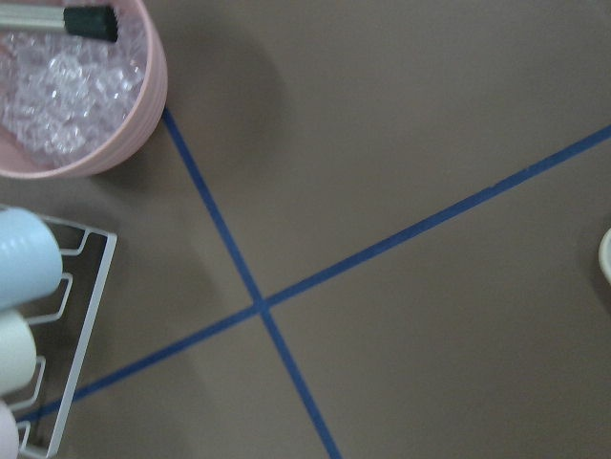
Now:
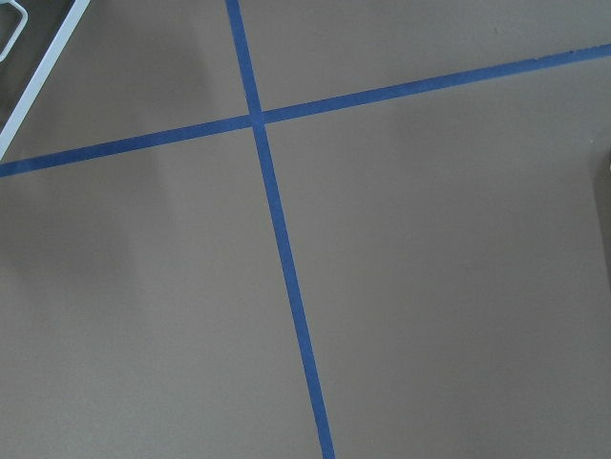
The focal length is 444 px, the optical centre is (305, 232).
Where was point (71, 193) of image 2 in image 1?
[131, 403]
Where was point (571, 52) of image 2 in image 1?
[524, 170]
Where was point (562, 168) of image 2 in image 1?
[550, 278]
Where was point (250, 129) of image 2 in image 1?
[258, 316]
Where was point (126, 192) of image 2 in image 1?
[172, 393]
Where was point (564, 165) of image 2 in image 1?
[551, 275]
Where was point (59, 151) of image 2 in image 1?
[116, 371]
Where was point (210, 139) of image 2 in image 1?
[227, 332]
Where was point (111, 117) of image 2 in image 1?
[148, 334]
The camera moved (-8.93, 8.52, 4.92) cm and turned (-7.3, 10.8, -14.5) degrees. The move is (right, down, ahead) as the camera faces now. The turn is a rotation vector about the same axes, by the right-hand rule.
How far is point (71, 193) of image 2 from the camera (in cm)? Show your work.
In image 1: (131, 403)
Lens distortion: small
Corrected for the turn = (131, 403) rotated by (7.3, -10.8, 14.5) degrees = (0, 293)
Parallax in y = 293 - 193 = 100 px
Pixels from centre = 293 - 232 = 61 px
Depth = (focal length * move down - pixels from centre * move ahead) / parallax = (444 * 8.52 - 61 * 4.92) / 100 = (3782.88 - 300.12) / 100 = 3482.76 / 100 = 34.8 cm
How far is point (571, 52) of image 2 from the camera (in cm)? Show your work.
In image 1: (524, 170)
Lens distortion: small
Corrected for the turn = (524, 170) rotated by (7.3, -10.8, 14.5) degrees = (446, 162)
Parallax in x = 446 - 571 = -125 px
Pixels from centre = 446 - 305 = 141 px
Depth = (focal length * move right - pixels from centre * move ahead) / parallax = (444 * (-8.93) - 141 * 4.92) / (-125) = (-3964.92 - 693.72) / (-125) = -4658.64 / (-125) = 37.3 cm
